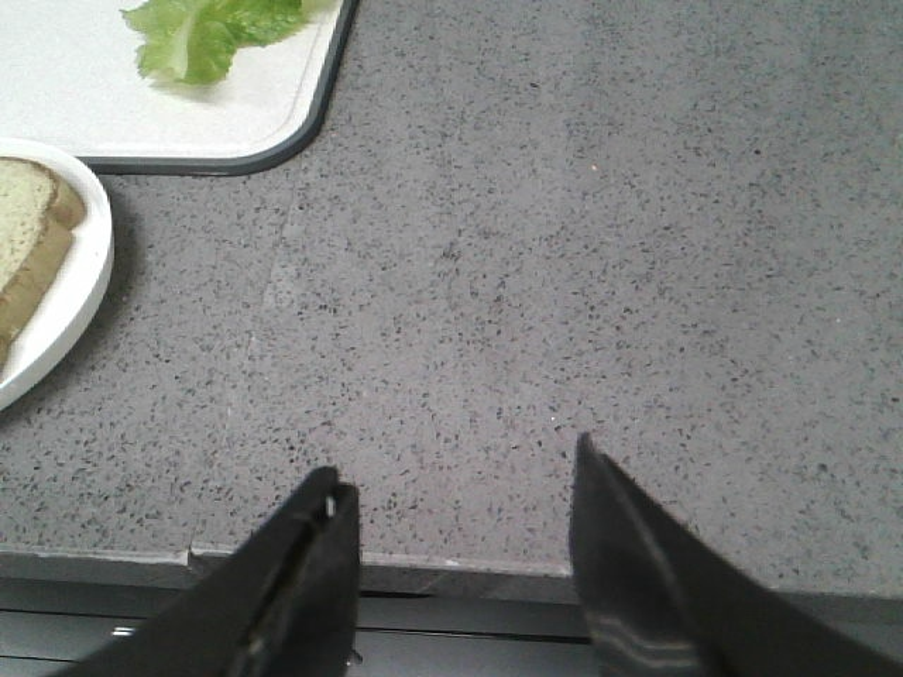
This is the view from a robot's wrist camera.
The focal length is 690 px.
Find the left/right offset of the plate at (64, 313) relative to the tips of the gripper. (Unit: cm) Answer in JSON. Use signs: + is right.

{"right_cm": -17.7}

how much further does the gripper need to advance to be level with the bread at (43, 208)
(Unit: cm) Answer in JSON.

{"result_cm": 22.9}

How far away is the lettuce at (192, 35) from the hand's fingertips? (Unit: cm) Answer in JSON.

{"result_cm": 37.6}

